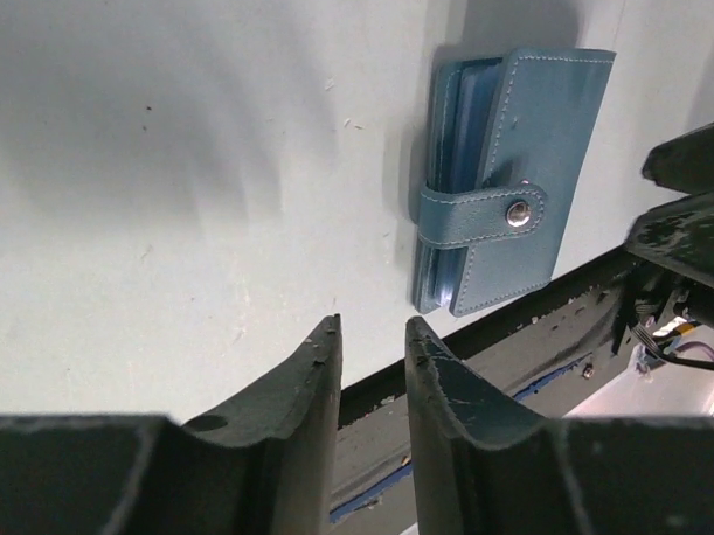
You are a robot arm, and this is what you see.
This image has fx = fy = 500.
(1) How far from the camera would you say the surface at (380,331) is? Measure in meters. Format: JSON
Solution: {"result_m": 0.213}
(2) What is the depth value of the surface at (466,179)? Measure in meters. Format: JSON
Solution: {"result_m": 0.180}
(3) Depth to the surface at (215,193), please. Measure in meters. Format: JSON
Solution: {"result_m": 0.144}
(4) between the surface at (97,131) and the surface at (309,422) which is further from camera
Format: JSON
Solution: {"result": "surface at (97,131)"}
